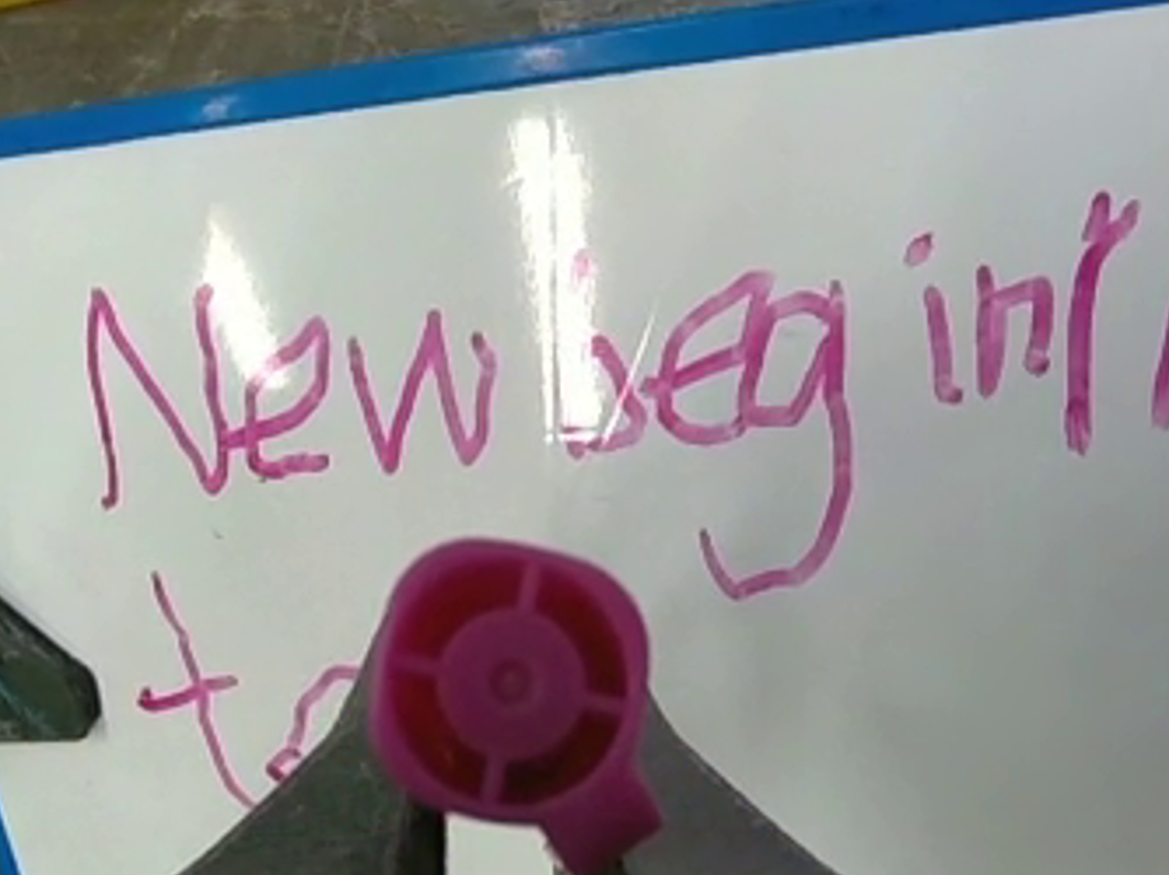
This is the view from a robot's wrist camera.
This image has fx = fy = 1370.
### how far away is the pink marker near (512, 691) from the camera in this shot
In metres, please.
0.081

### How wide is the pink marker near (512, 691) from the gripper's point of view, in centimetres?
1.7

